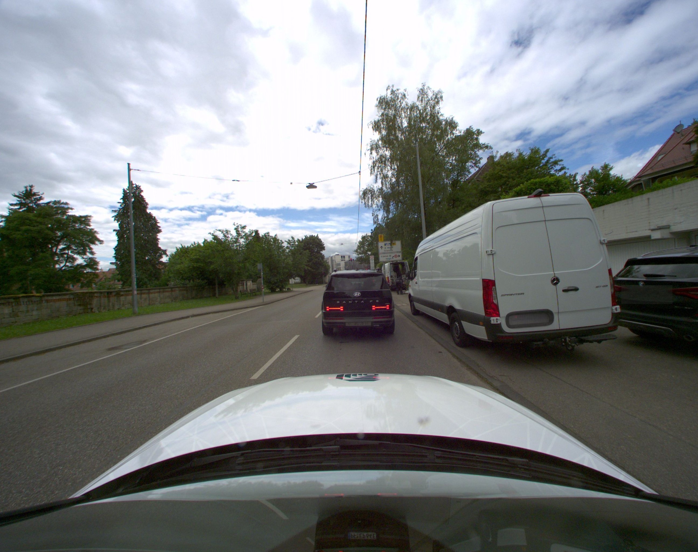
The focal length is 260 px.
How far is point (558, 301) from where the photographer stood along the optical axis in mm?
3903

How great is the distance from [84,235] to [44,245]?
4.49 m

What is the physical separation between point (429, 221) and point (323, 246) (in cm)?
4172

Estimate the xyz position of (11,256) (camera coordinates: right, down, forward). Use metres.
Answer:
(-44.47, -2.28, 33.97)

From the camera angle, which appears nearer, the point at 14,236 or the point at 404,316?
the point at 404,316

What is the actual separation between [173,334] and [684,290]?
12039 mm

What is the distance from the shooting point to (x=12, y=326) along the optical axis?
449 inches

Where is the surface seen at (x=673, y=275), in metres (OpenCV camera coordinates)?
(4.78, 0.02, 3.91)

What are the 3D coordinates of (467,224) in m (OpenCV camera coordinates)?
(2.04, -0.88, 4.71)

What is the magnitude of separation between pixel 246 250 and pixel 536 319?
72.7ft

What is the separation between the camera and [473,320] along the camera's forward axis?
4.50 m

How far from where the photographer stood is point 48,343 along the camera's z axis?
8057mm

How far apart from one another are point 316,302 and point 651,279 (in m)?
14.4

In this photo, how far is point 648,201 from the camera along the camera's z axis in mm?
8147

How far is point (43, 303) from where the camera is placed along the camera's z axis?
41.8 ft

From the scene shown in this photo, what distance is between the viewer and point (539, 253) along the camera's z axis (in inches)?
156

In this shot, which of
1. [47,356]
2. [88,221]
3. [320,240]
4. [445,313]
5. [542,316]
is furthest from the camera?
[320,240]

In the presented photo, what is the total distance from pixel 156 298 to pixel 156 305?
1169 millimetres

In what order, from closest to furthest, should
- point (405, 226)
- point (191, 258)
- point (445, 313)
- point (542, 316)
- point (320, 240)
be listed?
point (542, 316)
point (445, 313)
point (405, 226)
point (191, 258)
point (320, 240)

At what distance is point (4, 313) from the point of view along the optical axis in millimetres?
11230

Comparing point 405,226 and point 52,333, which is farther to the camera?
point 405,226

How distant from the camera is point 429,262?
6.97m
